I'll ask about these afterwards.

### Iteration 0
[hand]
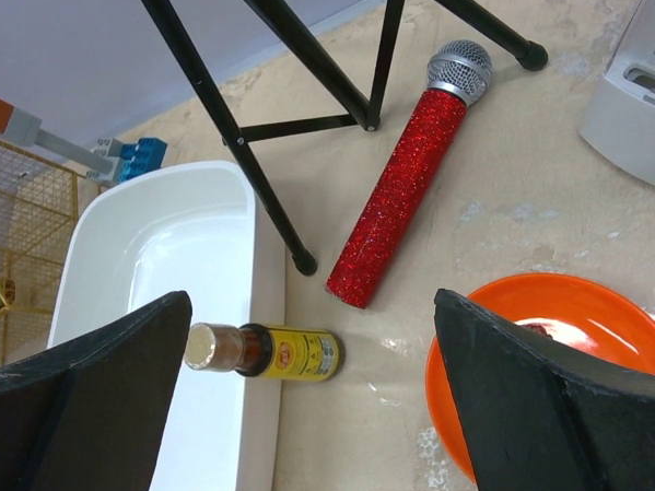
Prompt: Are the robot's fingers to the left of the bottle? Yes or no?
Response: no

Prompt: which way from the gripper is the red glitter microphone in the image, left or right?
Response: right

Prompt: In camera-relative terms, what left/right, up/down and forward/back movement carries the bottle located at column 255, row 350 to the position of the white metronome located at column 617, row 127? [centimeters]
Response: 22.6 right, then 14.0 up, then 0.9 back

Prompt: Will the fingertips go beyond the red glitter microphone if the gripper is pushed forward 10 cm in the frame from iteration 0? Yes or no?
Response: no


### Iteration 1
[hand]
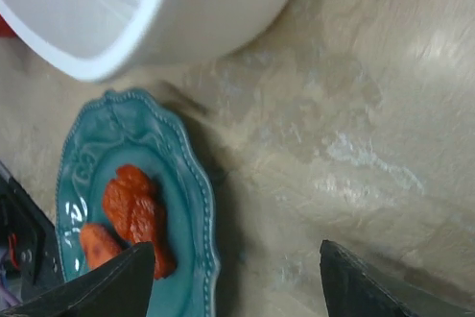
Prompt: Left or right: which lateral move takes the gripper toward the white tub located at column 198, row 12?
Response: left

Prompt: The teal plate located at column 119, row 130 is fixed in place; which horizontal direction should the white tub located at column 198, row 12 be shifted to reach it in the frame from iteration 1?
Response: left

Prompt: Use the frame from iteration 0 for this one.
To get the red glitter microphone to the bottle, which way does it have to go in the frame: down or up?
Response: down

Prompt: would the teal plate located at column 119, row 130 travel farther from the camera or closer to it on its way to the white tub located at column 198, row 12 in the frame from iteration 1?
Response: closer

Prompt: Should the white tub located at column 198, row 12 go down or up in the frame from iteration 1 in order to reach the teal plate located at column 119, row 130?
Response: down

